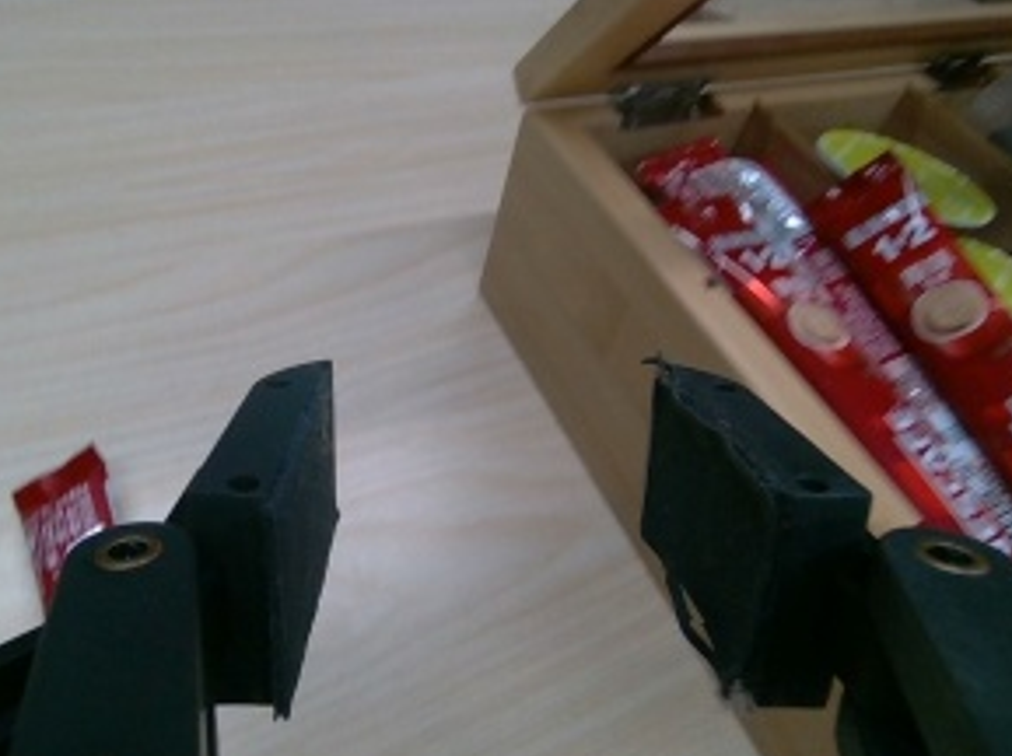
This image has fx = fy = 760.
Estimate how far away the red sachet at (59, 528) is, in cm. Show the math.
Actual span ~ 2.3 cm
Opposite edges: (27, 538), (114, 512)
Apparent span = sqrt((114 - 27)**2 + (538 - 512)**2) = 91 px
Depth = focal length * actual span / apparent span = 760 * 2.3 / 91 = 19.2 cm
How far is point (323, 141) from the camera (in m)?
0.325
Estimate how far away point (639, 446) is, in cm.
20.4
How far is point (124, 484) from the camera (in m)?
0.209
